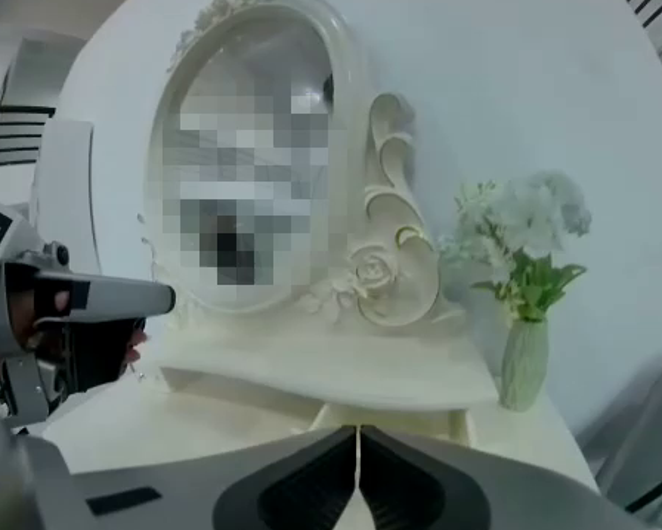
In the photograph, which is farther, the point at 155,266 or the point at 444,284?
the point at 155,266

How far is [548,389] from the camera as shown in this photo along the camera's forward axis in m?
0.224

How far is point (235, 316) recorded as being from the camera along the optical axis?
40.5 cm

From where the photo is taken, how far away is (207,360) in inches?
12.90

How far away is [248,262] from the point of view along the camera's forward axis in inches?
15.19

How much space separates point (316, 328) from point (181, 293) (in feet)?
1.136

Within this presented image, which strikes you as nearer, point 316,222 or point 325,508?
point 325,508

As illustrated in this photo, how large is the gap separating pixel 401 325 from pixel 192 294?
42.1 centimetres

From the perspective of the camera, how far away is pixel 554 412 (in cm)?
16.6

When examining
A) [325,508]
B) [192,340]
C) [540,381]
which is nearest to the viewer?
[325,508]

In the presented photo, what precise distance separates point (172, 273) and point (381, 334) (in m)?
0.475

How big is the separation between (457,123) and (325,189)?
19.4 cm

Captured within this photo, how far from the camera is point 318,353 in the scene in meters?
0.289

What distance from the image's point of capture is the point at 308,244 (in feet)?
1.042

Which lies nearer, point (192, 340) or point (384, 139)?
point (384, 139)

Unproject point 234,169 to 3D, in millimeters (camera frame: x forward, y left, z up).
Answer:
(399, 177, 179)

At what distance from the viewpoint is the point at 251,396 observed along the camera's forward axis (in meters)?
0.343

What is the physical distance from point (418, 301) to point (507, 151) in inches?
9.22

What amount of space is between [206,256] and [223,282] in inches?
3.00

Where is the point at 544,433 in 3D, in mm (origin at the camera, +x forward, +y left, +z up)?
(145, -255, -189)

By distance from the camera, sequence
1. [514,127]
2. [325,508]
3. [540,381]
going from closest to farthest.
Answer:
[325,508] < [540,381] < [514,127]

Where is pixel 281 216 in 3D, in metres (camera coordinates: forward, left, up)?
(0.354, 0.077, 0.077)

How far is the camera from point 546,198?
0.391 ft
